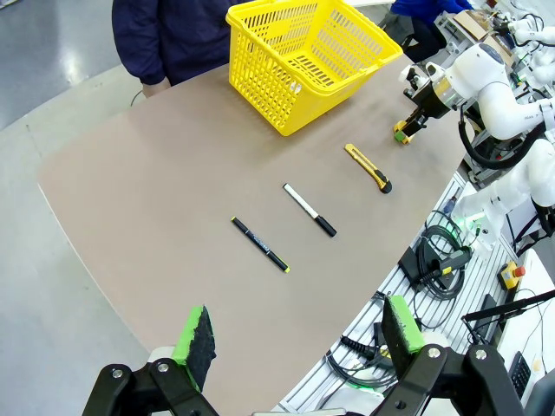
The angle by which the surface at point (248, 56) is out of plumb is 9°.
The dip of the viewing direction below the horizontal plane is 60°.
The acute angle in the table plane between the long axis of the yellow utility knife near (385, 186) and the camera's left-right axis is 48°.
